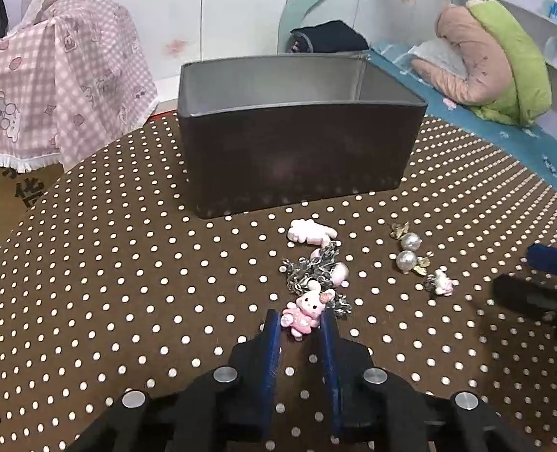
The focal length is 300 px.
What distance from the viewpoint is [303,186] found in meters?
0.180

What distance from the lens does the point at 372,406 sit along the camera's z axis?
0.207 ft

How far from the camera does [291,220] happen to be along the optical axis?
17.9cm

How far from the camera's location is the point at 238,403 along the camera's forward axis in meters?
0.067

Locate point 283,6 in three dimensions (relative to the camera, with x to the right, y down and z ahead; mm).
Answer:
(-1, -1055, 1164)

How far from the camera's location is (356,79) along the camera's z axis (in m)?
0.224

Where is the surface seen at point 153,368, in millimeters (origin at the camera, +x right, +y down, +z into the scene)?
(-57, 63, 116)

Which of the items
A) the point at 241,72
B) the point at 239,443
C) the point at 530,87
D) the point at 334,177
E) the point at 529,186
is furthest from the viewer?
the point at 530,87

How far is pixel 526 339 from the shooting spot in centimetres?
12.2

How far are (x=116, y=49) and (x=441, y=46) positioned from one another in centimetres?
138.1

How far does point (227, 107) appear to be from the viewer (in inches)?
8.68

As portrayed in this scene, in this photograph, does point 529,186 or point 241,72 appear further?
point 529,186

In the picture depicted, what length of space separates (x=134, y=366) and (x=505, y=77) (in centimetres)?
147.4

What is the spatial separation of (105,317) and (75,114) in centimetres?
55.3

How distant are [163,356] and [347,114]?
0.149 metres

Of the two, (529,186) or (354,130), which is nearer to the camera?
(354,130)

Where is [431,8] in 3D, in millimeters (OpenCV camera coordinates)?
(912, -1392, 1336)

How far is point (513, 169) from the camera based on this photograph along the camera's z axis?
0.800 ft

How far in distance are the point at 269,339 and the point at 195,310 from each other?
5.8 centimetres

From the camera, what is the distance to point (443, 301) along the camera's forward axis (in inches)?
5.62

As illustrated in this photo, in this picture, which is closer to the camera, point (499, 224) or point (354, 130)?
point (354, 130)

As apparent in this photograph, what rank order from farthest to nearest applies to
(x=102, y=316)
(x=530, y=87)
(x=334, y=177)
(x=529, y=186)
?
1. (x=530, y=87)
2. (x=529, y=186)
3. (x=334, y=177)
4. (x=102, y=316)

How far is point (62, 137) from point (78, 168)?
404mm
